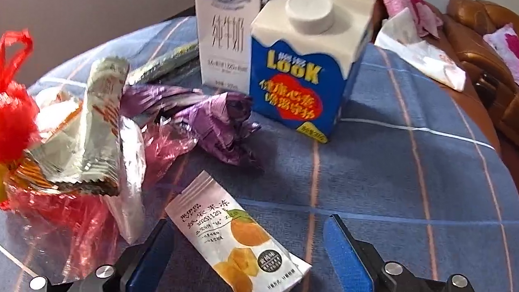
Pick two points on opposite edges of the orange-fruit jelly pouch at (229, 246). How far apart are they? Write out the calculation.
Real size ≈ 3.3 cm
Opposite edges: (210, 267), (255, 220)
Size in pixels = √((255 - 210)² + (267 - 220)²) = 65 px
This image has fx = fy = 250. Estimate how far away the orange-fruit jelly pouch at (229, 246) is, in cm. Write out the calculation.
Depth = focal length · real size / size in pixels = 250 · 3.3 / 65 = 12.7 cm
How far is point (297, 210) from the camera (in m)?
0.151
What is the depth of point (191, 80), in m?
0.230
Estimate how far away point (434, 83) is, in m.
0.238
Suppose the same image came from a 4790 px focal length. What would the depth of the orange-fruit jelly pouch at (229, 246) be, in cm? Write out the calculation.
Depth = focal length · real size / size in pixels = 4790 · 3.3 / 65 = 243.2 cm
